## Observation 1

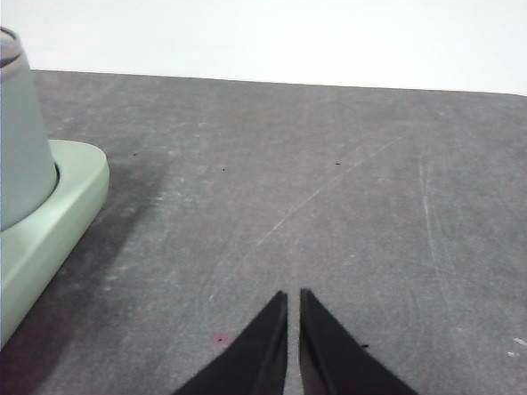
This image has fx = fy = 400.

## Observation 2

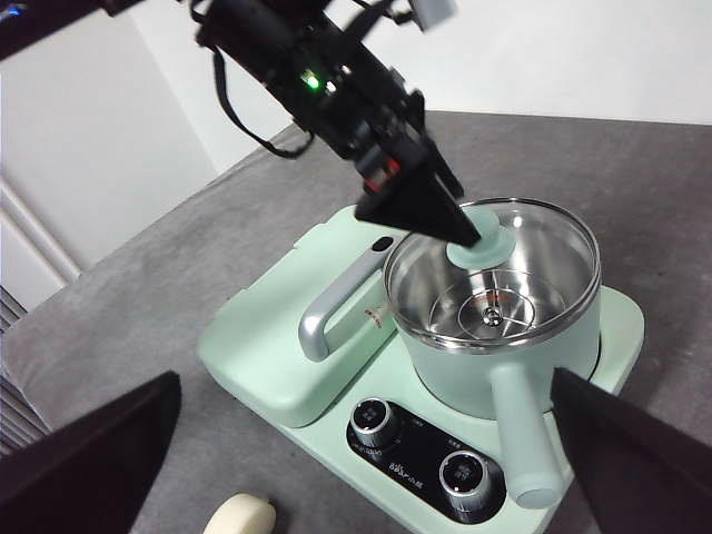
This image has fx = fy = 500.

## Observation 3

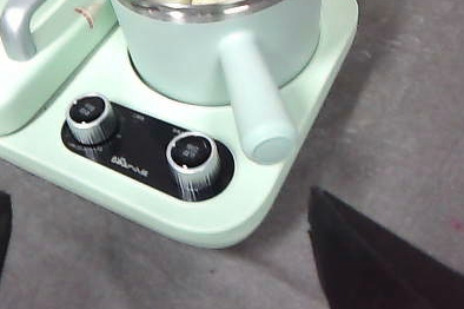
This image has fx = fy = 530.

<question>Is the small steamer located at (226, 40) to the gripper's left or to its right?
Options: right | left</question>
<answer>right</answer>
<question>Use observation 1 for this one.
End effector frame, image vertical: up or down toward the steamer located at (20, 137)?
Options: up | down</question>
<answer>up</answer>
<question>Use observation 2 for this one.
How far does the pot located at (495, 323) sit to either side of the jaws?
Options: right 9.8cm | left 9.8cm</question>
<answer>right 9.8cm</answer>
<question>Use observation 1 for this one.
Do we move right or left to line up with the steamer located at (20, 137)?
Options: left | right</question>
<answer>left</answer>
